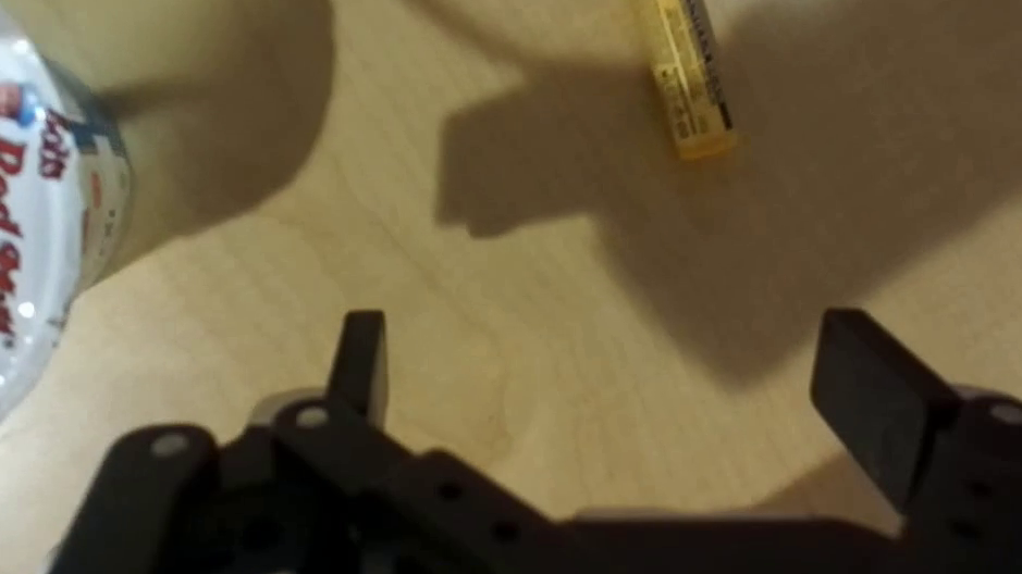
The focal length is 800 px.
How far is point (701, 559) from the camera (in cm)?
8.9
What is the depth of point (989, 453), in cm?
10.0
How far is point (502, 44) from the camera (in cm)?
21.8
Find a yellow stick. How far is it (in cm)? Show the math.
Pixel: (679, 45)
Opposite edges: (643, 39), (708, 18)
Span in the image = sqrt((708 - 643)^2 + (39 - 18)^2) = 68 px
Actual span ≈ 1.8 cm
Depth = focal length * actual span / span in the image = 800 * 1.8 / 68 = 21.2 cm
